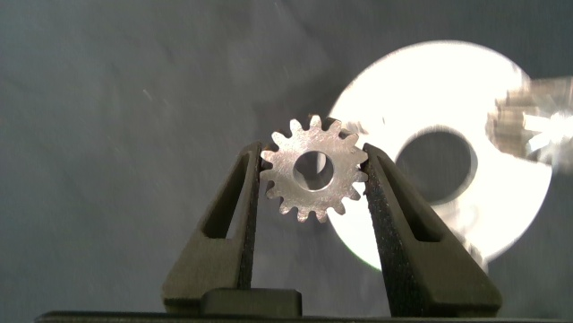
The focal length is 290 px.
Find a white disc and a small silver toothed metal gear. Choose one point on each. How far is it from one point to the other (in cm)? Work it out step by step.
White disc: at (428, 90), depth ≈ 16.2 cm
Small silver toothed metal gear: at (331, 142), depth ≈ 10.8 cm
Offset in the image plane ≈ 7.0 cm
Depth offset = 16.2 − 10.8 = 5.4 cm
Distance = √(offset in the image plane² + depth offset²) = √(7.0² + 5.4²) = 8.8 cm
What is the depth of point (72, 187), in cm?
18.1
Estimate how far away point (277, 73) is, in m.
0.167
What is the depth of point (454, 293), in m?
0.064
